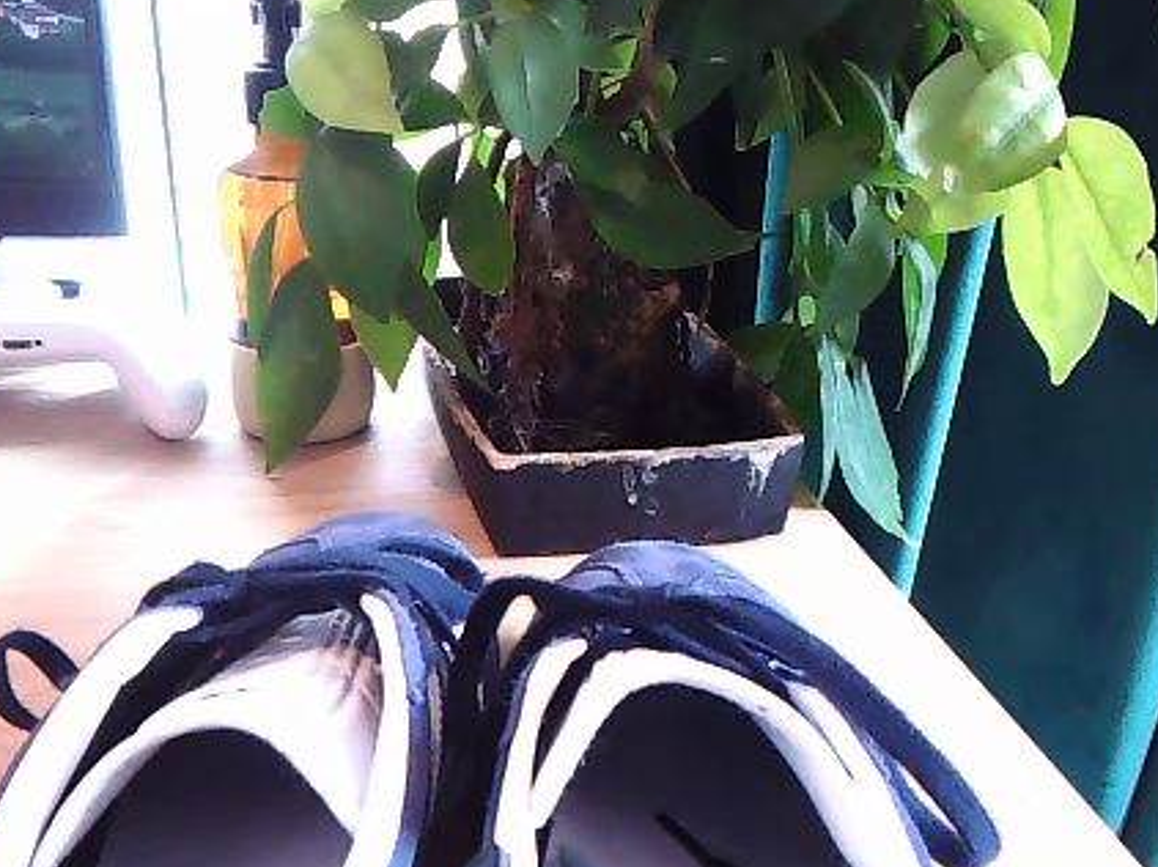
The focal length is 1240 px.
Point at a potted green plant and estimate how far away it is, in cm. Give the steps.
Position in the image: (904, 72)
Edge pixels: (256, 253), (1153, 253)
Span in the image = 1153 − 256 = 897 px
Physical span ≈ 32.6 cm
Depth = focal length × physical span ÷ span in the image = 1240 × 32.6 ÷ 897 = 45.1 cm
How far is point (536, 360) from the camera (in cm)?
51.2
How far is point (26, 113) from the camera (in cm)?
40.0
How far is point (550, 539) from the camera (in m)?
0.465
